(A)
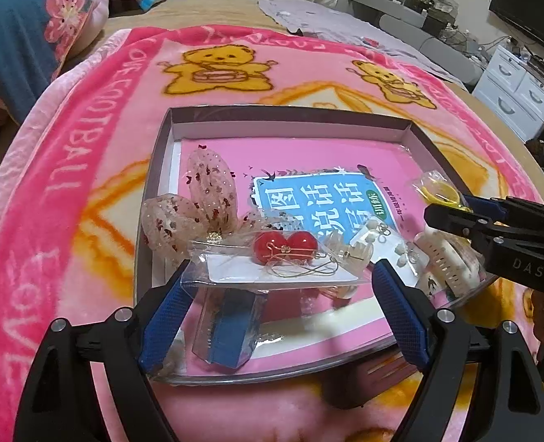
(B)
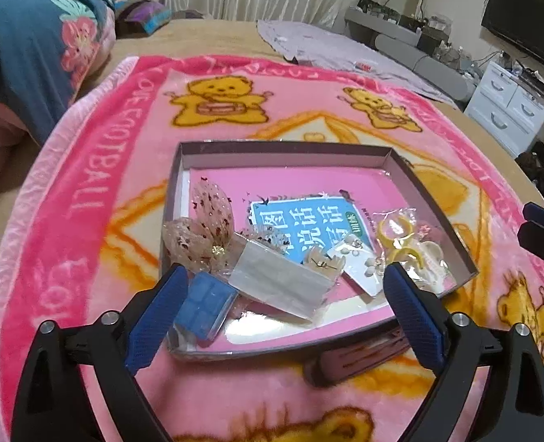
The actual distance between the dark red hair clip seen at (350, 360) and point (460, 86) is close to 75.8 inches.
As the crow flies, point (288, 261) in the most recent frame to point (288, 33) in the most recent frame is 48.6 inches.
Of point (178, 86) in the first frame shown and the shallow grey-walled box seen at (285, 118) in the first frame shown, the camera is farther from point (178, 86) in the first frame shown.
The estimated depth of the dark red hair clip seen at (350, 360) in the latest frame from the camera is 6.7 inches.
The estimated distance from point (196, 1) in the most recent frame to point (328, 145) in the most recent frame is 100.5 inches.
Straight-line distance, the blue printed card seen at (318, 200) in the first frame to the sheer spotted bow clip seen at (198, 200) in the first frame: 4.1 inches.
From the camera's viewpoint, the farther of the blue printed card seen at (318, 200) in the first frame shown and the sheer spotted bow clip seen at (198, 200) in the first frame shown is the blue printed card.
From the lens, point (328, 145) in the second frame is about 12.6 inches away.
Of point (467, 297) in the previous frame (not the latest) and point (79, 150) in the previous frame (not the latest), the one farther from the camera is point (79, 150) in the previous frame (not the latest).
